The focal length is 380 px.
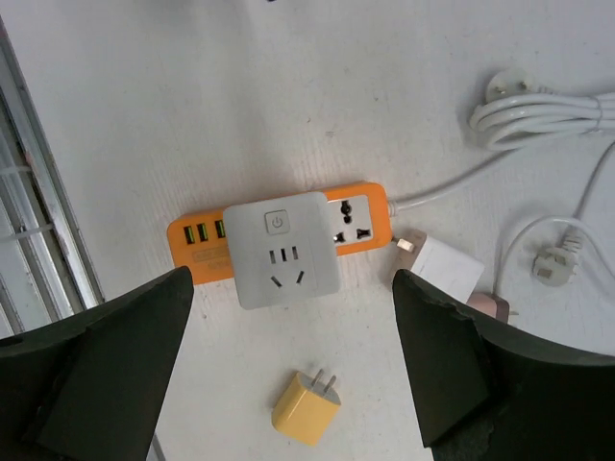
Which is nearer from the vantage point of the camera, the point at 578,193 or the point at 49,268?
the point at 49,268

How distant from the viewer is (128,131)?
10.88 inches

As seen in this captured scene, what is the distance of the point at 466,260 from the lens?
0.291 meters

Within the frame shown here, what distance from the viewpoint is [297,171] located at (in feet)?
0.968

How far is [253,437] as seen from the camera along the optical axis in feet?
1.070

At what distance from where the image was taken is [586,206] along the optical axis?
0.328 m

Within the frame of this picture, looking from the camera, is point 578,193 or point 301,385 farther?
point 578,193

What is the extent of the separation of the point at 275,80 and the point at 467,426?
0.863 ft

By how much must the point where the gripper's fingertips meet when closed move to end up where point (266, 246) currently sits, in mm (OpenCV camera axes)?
(-17, -11, 60)

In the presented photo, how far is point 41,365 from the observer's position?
0.067 m

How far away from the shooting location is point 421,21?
0.288 m

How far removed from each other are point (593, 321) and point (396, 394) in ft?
0.649

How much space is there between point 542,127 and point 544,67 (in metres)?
0.059

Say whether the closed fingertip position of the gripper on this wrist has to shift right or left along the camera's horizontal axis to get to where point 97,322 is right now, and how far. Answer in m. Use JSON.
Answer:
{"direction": "left", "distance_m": 0.044}

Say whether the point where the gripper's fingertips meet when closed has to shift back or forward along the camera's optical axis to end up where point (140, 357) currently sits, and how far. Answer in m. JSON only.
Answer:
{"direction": "back", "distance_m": 0.044}

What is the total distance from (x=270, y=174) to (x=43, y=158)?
0.552 ft

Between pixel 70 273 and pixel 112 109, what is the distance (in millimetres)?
130

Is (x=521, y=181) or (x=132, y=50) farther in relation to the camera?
(x=521, y=181)

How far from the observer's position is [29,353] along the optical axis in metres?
0.067

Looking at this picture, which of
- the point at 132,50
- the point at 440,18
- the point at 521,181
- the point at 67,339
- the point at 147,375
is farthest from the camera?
the point at 521,181

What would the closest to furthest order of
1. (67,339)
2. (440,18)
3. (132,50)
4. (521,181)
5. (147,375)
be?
1. (67,339)
2. (147,375)
3. (132,50)
4. (440,18)
5. (521,181)

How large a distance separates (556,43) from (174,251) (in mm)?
342

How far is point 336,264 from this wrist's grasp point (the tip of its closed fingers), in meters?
0.070

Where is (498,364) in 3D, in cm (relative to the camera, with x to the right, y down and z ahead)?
(3.6, 2.4, 7.0)

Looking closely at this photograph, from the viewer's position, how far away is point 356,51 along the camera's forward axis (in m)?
0.286

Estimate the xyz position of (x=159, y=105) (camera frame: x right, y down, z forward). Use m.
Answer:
(-0.109, -0.097, 0.276)

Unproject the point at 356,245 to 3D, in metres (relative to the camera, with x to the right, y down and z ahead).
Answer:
(0.035, 0.007, 0.278)
